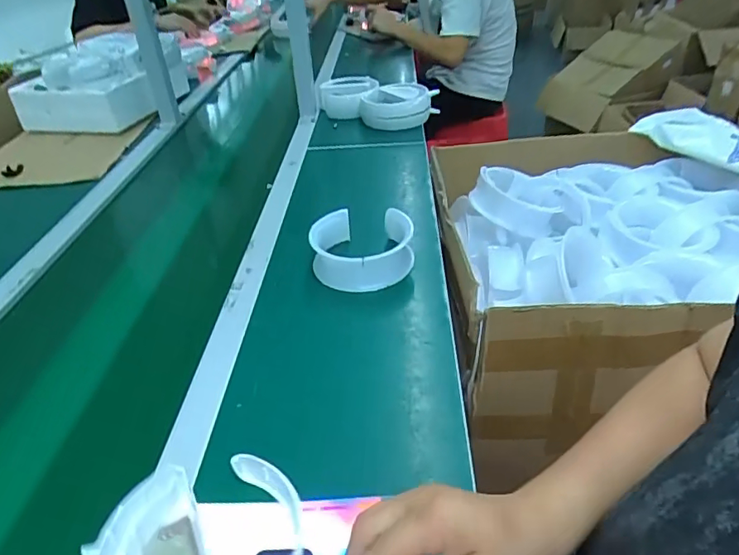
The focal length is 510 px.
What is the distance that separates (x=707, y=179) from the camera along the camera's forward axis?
2.755 ft

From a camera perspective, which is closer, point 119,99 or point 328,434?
point 328,434

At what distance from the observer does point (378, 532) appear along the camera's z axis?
31.8 centimetres

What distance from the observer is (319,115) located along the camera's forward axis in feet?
3.982

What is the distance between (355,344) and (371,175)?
24.12 inches

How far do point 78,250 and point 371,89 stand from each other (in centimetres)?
95.5

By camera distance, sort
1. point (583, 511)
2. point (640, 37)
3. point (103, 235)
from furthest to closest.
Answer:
point (640, 37)
point (103, 235)
point (583, 511)

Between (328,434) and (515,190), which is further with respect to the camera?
(515,190)

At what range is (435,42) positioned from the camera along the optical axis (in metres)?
1.482

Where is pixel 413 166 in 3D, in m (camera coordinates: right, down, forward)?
(0.084, -0.214, 0.986)

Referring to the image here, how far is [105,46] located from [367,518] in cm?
152.8

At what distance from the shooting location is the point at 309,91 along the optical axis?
1285 mm

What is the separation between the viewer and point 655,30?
2279mm

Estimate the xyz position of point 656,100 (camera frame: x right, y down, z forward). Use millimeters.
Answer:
(1210, -744, 2166)

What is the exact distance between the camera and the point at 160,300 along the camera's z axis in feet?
5.558

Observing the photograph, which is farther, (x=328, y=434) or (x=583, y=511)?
(x=328, y=434)

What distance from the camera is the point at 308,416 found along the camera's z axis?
507 millimetres

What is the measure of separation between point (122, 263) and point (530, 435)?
133.6 centimetres

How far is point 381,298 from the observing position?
666mm

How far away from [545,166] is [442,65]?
84.9 cm

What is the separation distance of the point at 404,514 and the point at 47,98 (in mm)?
1323

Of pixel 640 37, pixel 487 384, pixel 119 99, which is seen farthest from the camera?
pixel 640 37

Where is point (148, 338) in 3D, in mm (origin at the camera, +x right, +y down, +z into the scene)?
(-742, 204, 1726)
